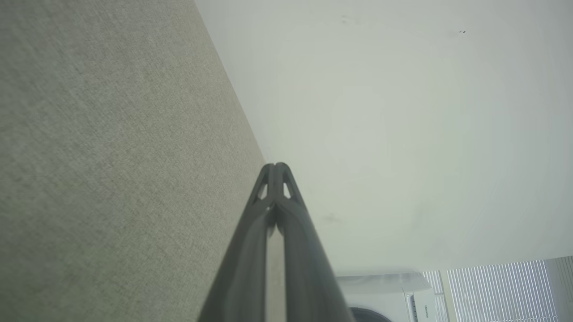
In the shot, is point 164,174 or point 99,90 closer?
point 99,90

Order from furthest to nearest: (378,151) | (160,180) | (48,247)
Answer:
1. (378,151)
2. (160,180)
3. (48,247)

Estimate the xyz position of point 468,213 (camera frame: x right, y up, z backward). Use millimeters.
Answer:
(721, -236, -840)

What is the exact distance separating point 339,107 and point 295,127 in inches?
5.58

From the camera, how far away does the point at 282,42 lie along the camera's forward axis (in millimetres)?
549

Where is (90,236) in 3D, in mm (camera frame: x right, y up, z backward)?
(-126, -54, -138)

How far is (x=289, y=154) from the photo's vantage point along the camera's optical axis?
74.5cm

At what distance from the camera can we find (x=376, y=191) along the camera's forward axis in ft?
2.723

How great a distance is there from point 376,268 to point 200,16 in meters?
1.295

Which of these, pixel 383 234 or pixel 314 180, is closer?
pixel 314 180

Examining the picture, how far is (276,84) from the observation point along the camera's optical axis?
61.1 cm

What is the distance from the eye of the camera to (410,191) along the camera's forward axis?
82.5 centimetres

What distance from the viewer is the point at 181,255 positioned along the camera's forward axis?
0.205m

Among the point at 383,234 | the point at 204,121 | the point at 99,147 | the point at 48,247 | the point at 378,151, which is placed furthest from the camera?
the point at 383,234

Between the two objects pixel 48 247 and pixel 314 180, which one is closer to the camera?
pixel 48 247

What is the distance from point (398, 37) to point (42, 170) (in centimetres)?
65.5

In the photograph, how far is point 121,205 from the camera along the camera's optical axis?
0.524ft

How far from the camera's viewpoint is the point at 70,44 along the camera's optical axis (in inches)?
5.63

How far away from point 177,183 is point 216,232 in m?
0.082

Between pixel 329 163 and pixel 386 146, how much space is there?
190mm

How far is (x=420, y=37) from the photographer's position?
528 mm

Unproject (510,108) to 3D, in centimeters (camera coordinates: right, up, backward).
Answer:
(66.2, 13.3, -61.8)

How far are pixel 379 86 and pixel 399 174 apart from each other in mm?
346
